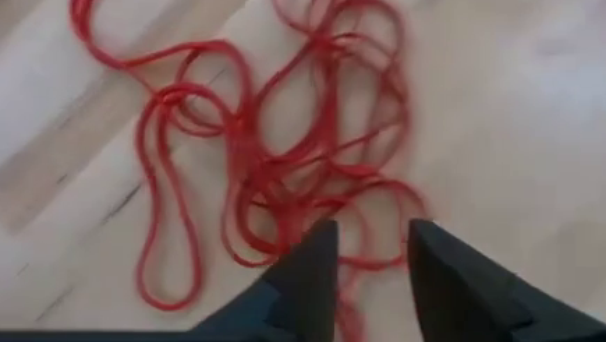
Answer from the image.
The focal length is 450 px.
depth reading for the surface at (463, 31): 15.2 cm
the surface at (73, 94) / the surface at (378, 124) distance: 11.4 cm
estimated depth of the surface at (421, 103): 15.5 cm
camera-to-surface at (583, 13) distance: 14.5 cm
